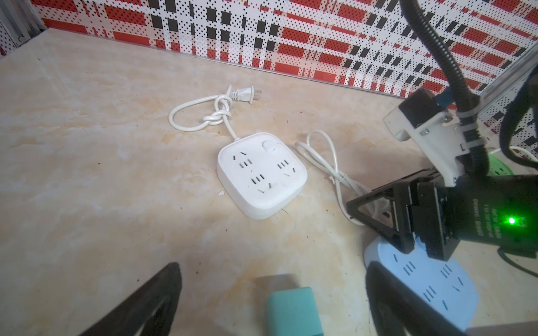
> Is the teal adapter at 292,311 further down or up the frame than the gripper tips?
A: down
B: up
A
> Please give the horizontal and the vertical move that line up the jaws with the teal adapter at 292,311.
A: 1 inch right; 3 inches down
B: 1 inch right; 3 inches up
A
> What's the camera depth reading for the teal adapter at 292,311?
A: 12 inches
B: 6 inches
B
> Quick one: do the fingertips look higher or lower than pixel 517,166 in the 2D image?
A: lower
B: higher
A
